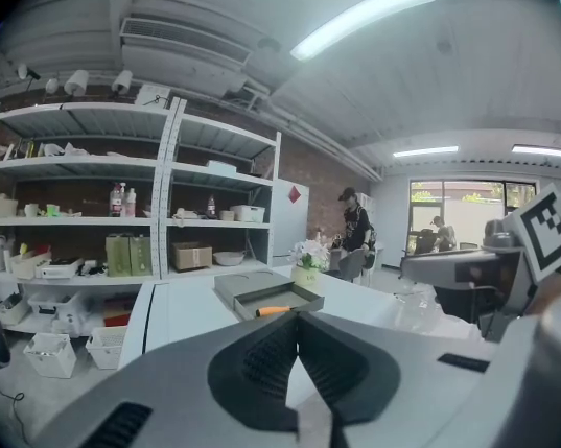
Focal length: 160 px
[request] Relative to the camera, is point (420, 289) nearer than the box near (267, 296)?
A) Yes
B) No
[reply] B
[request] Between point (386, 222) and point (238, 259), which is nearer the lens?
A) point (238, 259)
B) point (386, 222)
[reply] A
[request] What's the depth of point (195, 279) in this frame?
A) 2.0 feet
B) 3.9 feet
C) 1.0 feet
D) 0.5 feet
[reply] A
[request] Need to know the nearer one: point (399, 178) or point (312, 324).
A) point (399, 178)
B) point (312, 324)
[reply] B
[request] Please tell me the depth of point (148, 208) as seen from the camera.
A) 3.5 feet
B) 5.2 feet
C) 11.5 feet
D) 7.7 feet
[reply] A
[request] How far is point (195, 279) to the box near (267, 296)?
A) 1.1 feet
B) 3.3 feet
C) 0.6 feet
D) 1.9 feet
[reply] A
